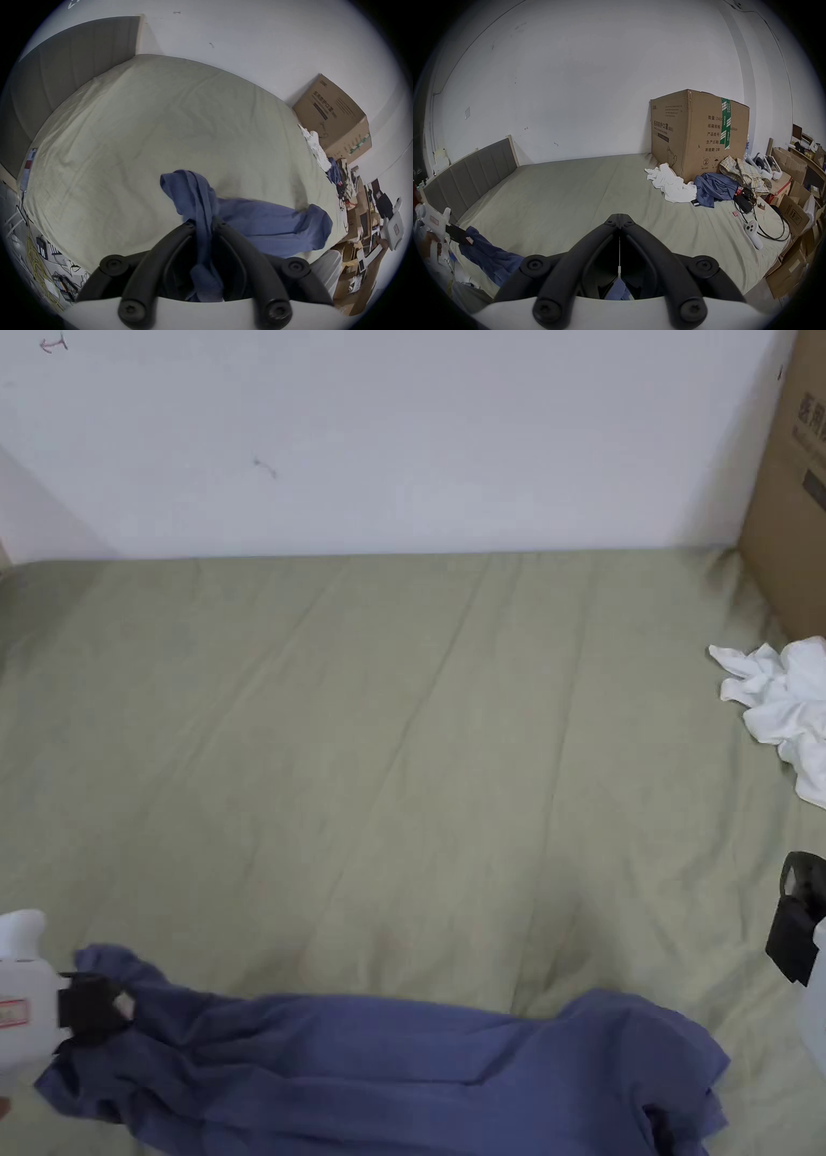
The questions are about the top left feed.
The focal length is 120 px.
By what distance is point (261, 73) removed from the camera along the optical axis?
0.751 metres

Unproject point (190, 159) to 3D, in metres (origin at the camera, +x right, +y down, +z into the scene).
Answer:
(-0.037, -0.014, 0.284)

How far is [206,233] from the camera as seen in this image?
93 mm

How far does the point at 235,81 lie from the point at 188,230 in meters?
0.867

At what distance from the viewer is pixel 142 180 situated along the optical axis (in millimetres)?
224

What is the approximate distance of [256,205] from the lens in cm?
25.9

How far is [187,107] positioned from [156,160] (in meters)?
0.223

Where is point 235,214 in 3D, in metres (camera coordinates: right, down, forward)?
(0.061, 0.101, 0.235)

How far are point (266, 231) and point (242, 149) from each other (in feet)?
0.786

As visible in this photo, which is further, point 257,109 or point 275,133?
point 257,109

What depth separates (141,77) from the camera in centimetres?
41.0

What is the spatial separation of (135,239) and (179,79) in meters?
0.608

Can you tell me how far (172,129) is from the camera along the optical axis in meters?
0.309

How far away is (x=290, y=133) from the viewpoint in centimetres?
55.5

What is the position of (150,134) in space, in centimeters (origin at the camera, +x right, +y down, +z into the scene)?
(-14.1, -7.9, 28.1)

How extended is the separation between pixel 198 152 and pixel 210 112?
182 mm

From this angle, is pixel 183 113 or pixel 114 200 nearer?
pixel 114 200

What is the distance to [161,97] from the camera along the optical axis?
1.191 ft

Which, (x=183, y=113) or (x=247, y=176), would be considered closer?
(x=247, y=176)

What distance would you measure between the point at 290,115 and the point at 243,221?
902mm

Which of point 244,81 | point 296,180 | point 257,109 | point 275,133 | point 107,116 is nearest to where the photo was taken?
point 107,116

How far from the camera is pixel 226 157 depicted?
0.320 m

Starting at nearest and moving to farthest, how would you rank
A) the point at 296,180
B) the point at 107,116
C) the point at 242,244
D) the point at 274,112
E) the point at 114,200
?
the point at 242,244 → the point at 114,200 → the point at 107,116 → the point at 296,180 → the point at 274,112
